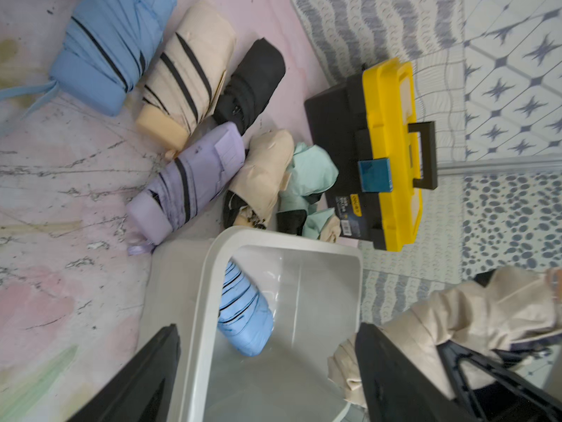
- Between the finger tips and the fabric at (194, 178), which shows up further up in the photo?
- The fabric at (194, 178).
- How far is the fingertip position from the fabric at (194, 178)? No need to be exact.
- 21 cm.
